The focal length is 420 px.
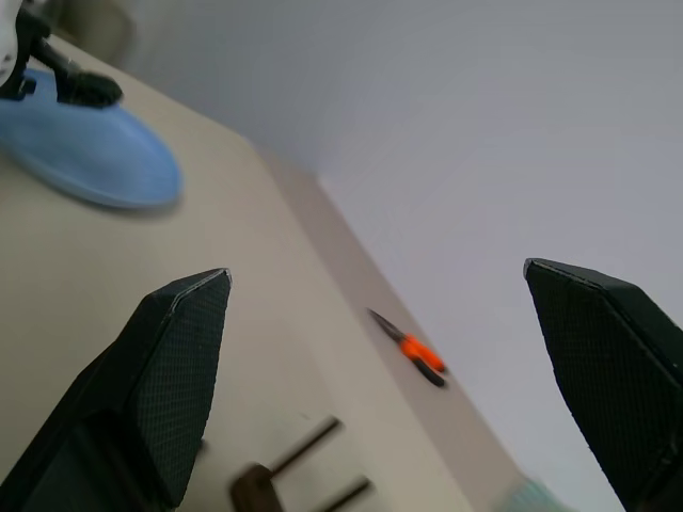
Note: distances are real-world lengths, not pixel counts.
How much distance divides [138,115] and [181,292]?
589 millimetres

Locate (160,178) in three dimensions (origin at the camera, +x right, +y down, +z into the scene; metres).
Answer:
(-0.194, -0.085, 0.466)

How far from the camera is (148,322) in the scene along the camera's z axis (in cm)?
6.8

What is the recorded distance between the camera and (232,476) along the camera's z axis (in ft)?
0.94

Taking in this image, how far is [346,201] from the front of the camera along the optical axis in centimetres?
86.0

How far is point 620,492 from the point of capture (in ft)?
0.23

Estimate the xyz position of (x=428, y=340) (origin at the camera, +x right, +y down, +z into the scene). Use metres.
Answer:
(0.158, 0.146, 0.716)

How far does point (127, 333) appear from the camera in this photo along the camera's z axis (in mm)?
67

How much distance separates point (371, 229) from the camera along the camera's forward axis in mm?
818

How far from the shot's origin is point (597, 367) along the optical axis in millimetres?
75

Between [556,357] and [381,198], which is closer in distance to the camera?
[556,357]

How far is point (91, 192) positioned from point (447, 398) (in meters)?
0.52

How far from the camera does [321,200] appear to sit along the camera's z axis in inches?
34.31

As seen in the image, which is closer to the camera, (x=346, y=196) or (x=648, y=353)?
(x=648, y=353)

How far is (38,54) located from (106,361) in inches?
13.88

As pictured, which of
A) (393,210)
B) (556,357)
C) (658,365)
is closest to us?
(658,365)

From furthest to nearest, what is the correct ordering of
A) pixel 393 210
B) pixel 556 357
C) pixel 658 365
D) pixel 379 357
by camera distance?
pixel 393 210
pixel 379 357
pixel 556 357
pixel 658 365

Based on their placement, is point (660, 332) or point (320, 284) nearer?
point (660, 332)

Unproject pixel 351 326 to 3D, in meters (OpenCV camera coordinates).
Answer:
(0.022, 0.097, 0.570)

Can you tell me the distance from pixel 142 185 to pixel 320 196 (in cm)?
48.3

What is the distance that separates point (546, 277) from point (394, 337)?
56.1 cm

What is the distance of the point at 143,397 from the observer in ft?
0.20

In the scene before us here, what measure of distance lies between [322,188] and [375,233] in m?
0.17
